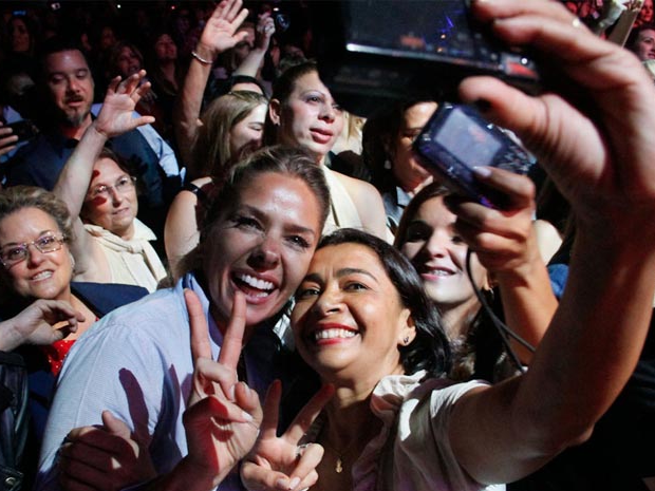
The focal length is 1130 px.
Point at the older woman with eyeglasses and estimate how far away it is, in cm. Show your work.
Pixel: (32, 277)
Edge pixels: (15, 188), (40, 433)
Size in pixels = sqrt((40 - 15)^2 + (433 - 188)^2) = 246 px
Physical size ≈ 47.4 cm
Depth = focal length * physical size / size in pixels = 1130 * 47.4 / 246 = 217.7 cm
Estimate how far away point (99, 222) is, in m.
2.566
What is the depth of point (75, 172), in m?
2.431
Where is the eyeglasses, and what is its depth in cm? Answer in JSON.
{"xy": [22, 249], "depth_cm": 214.7}
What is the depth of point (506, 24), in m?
1.131
